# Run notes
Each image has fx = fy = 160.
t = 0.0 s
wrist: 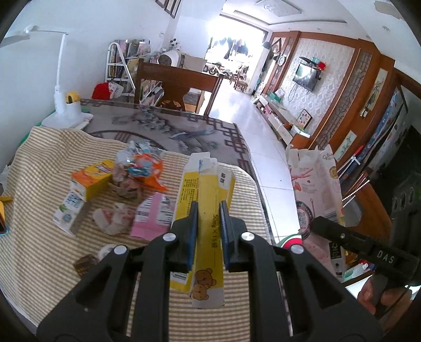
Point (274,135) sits 2.8m from the camera.
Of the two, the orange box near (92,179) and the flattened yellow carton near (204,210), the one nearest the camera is the flattened yellow carton.
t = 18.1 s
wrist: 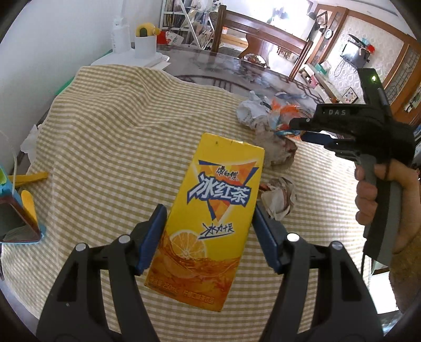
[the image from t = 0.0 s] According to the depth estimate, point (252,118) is 3.1m from the camera.
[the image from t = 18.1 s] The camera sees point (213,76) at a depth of 0.4m.
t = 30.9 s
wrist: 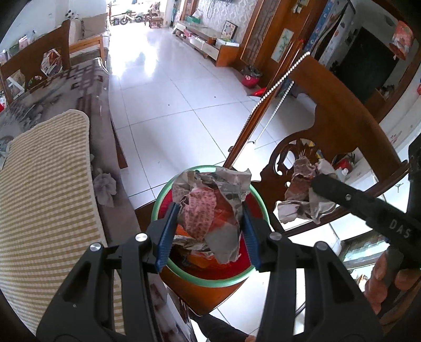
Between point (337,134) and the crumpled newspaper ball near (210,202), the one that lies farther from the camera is point (337,134).
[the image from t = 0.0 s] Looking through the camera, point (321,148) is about 2.1m away.
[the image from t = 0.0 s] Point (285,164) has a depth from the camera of 2.2m.
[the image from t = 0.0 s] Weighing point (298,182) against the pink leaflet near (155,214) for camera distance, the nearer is point (298,182).
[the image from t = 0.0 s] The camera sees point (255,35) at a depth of 3.9m.
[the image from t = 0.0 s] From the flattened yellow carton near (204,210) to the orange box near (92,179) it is 0.3m.
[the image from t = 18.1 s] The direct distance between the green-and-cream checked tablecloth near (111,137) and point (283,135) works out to 0.3m.
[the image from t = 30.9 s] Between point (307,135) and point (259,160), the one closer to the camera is point (307,135).
